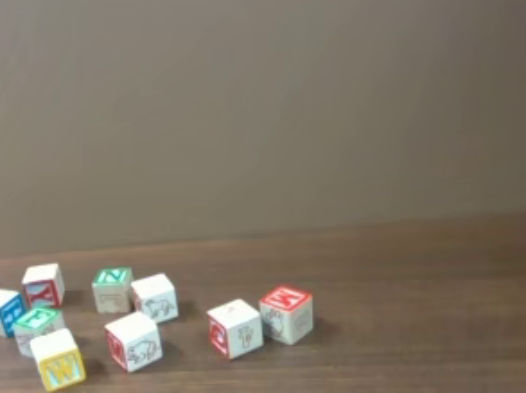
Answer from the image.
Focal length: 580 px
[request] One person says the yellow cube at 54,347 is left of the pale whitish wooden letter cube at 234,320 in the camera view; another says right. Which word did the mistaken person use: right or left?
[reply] right
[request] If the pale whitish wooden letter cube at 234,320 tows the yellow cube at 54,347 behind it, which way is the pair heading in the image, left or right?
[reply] right
